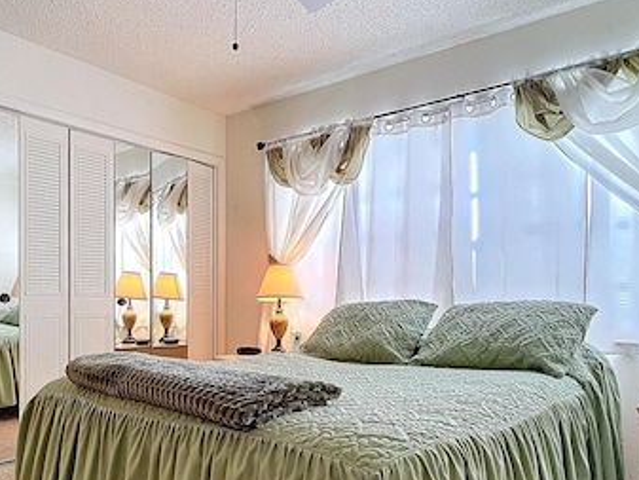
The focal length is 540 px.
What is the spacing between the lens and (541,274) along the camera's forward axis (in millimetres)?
2881

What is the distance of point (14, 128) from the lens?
318cm

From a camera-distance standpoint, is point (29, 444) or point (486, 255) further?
point (486, 255)

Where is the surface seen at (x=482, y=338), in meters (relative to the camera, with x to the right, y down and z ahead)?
(0.73, 0.45, 2.45)

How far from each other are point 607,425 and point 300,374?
4.22 feet

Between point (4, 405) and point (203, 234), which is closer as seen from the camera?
point (4, 405)

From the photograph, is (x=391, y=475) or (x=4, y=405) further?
(x=4, y=405)

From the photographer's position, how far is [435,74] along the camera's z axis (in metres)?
3.47

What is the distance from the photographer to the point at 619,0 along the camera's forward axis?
9.50ft

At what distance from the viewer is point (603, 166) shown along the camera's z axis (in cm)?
274

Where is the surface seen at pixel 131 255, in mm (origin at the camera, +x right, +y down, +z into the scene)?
(-1345, 120, 3768)

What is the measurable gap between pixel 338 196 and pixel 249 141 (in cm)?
109

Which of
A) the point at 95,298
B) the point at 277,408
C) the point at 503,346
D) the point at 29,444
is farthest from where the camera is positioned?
the point at 95,298

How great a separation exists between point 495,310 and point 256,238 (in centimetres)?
215

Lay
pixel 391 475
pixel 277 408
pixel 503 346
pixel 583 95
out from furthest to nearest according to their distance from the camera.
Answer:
pixel 583 95, pixel 503 346, pixel 277 408, pixel 391 475

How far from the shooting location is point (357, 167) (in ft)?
11.8

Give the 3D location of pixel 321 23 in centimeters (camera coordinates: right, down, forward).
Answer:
(0, -118, 314)

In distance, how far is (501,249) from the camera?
9.93ft

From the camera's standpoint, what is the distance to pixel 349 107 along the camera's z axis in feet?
12.6

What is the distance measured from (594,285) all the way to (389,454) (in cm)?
207

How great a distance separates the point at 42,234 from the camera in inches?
127

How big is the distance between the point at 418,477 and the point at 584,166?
220 cm

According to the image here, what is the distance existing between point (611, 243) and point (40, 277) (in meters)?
3.17
